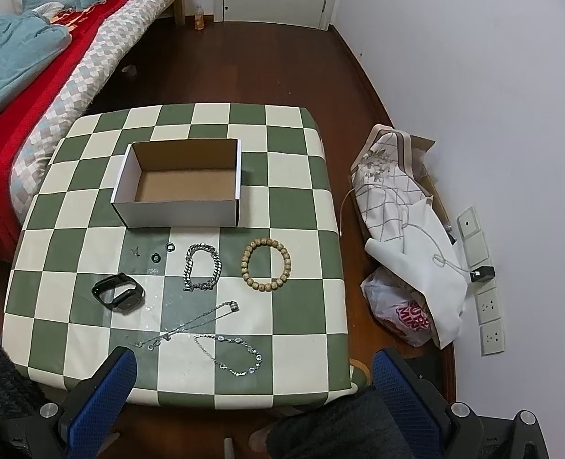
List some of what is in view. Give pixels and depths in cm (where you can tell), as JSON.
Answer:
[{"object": "black wristband", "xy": [118, 293], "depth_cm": 34.4}, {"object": "green-and-white checkered table", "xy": [293, 242], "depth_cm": 42.7}, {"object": "silver chain bracelet", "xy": [203, 267]}, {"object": "wooden bead bracelet", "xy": [264, 264]}]

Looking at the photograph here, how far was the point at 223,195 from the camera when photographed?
0.445 m

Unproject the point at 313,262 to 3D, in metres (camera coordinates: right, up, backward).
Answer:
(0.046, -0.048, -0.416)

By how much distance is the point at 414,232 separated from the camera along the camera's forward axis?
0.782 m

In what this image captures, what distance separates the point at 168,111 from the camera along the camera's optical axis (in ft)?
1.762

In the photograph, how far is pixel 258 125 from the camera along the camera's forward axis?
0.544 meters

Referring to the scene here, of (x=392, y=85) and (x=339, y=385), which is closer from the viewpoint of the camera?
(x=339, y=385)

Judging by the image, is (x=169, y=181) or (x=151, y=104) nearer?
(x=169, y=181)

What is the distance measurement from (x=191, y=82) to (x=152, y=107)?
3.130ft

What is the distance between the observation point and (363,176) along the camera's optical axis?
0.839m

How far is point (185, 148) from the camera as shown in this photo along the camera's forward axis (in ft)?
1.401

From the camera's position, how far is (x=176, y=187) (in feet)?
1.448

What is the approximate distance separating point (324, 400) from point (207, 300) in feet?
0.697

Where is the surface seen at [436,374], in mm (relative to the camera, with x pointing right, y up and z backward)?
(541, -467, -763)

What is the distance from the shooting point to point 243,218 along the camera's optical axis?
43.3 cm

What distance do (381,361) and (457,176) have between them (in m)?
0.939

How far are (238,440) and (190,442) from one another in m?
0.135

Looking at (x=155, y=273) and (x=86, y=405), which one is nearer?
(x=86, y=405)
